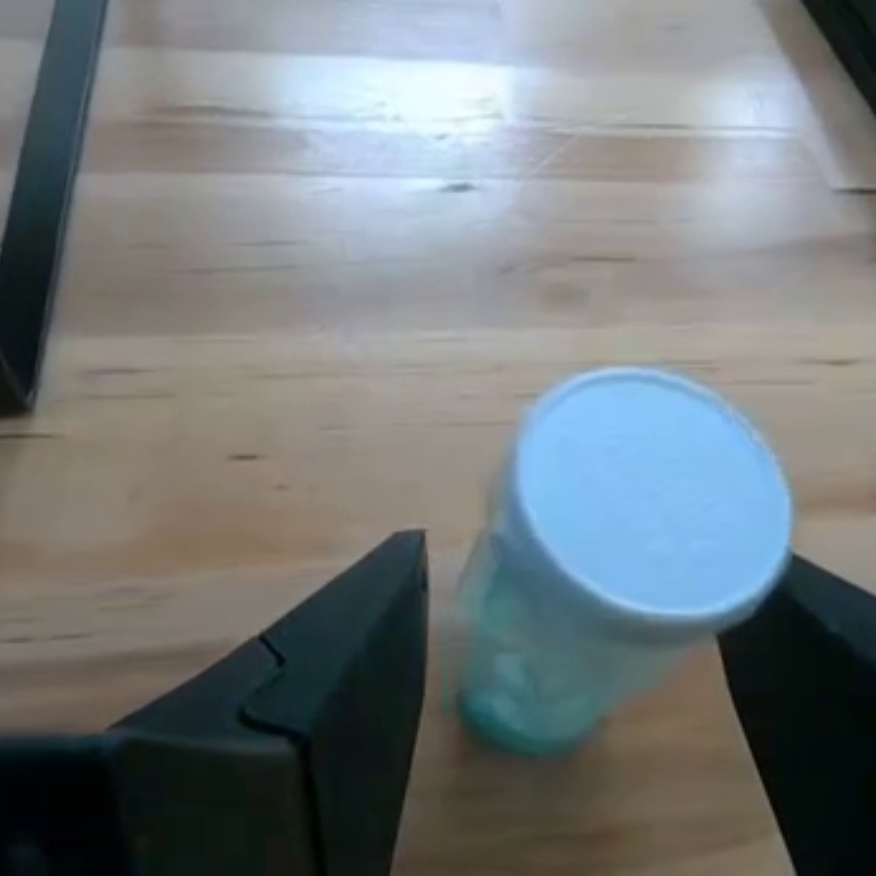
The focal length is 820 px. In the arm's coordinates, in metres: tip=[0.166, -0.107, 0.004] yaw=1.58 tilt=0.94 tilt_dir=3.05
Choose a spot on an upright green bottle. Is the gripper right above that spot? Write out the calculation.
Upright green bottle: pixel (603, 573)
Spot straight below the gripper: (585, 561)
Offset right in the image: about -0.008 m (as if seen from straight overhead; perspective puts the point's pixel right of the landing spot)
Offset up in the image: about -0.017 m
Image right, in the arm's axes = (cos(yaw), sin(yaw)) = (cos(1.58), sin(1.58)) = (-0.009, 1.000)
Image up, in the arm's axes = (-sin(yaw), cos(yaw)) = (-1.000, -0.009)
Move = offset right * image right + offset up * image up = -0.008 * (-0.009, 1.000) + (-0.017) * (-1.000, -0.009) = (0.017, -0.008) m
Goal = tip + move = (0.166, -0.107) + (0.017, -0.008) = (0.183, -0.115) m
Length of the move = sqrt(0.017^2 + (-0.008)^2) = 0.019 m
Lined up (within 0.02 m)? 0.019 < 0.02, so yes
